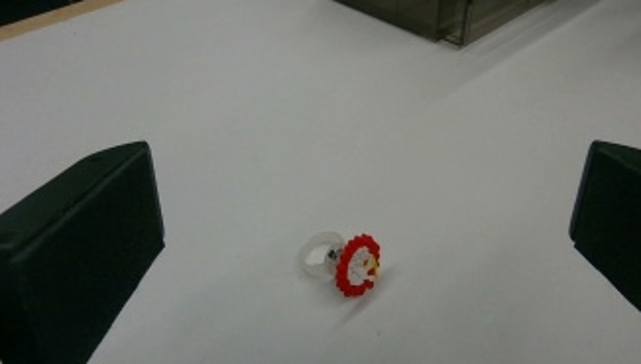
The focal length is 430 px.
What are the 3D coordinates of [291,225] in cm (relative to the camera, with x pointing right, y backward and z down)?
(-1.3, -19.6, 2.0)

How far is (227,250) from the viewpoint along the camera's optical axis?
19.0cm

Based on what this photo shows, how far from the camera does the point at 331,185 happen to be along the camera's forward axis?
0.694 ft

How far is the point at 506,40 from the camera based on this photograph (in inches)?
11.64

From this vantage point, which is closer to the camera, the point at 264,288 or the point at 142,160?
the point at 142,160

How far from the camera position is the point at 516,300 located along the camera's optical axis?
6.22 inches

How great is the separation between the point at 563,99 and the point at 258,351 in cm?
21.5

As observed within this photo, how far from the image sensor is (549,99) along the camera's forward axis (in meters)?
0.24

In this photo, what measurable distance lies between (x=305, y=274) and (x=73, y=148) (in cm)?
17.0

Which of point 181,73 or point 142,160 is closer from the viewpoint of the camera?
point 142,160

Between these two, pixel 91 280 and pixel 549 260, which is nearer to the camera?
pixel 91 280

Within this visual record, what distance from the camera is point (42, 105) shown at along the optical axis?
0.969 feet

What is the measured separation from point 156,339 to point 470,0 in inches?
10.78

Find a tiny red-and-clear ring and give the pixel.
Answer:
(345,262)

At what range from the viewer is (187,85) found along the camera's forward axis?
0.29 metres

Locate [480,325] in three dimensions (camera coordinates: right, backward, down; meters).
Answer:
(0.058, -0.153, 0.052)

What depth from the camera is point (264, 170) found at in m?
0.23

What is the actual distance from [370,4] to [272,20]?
0.273ft
